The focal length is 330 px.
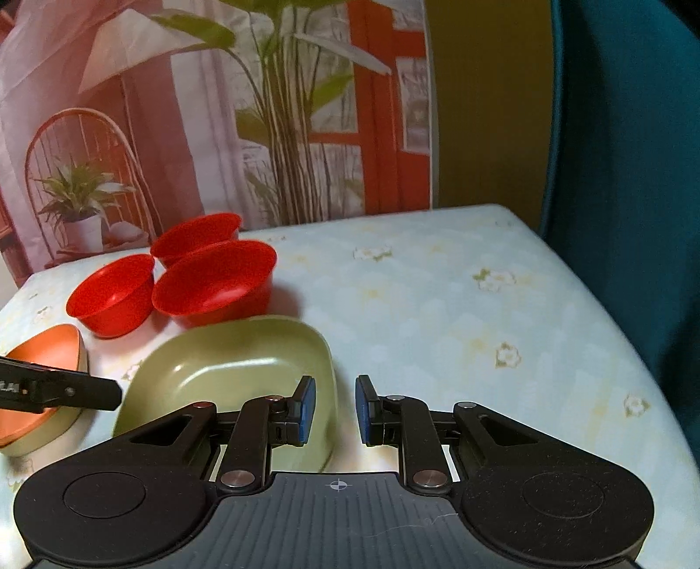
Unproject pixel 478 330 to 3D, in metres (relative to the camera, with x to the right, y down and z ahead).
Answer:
(0.115, 0.020, 0.251)

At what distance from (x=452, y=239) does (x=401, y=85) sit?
244mm

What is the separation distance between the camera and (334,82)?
395 mm

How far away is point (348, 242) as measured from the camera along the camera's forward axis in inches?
15.86

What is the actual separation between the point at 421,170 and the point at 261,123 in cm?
26.2

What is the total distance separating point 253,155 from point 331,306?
1.080ft

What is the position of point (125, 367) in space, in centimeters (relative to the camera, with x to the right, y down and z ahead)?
(-20.3, 5.8, 26.0)

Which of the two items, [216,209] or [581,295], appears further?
[216,209]

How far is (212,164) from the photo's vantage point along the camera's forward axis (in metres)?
0.493

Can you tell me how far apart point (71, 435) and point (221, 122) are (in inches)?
18.90

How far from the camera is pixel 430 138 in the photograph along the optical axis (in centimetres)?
43.8

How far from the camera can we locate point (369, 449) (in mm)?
180

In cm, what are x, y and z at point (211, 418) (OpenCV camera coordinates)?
(-3.5, 3.1, 8.1)

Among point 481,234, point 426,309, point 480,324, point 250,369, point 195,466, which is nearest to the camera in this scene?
point 195,466

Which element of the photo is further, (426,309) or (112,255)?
(112,255)

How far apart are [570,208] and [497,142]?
0.201 meters

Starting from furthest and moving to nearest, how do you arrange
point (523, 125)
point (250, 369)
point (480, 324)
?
point (523, 125), point (480, 324), point (250, 369)

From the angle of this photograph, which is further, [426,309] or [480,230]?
[480,230]

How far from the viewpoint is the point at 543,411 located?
17.8cm

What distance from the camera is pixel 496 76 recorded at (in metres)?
0.391

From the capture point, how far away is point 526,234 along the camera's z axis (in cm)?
37.7

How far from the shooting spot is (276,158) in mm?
478

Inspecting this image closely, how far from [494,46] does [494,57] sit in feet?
0.074
